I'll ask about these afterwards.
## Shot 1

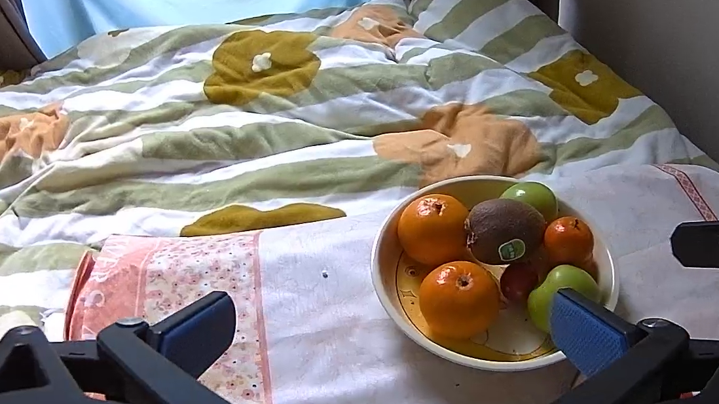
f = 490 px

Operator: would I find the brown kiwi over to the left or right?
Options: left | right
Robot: right
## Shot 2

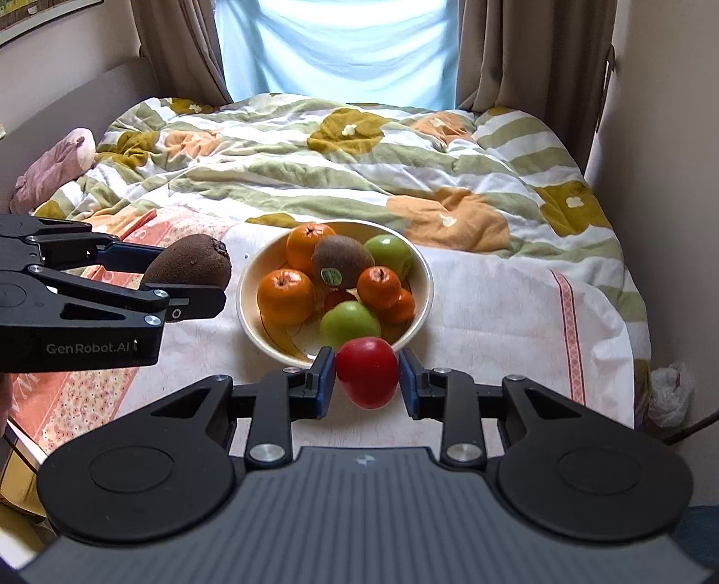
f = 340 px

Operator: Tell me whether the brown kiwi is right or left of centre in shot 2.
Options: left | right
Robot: left
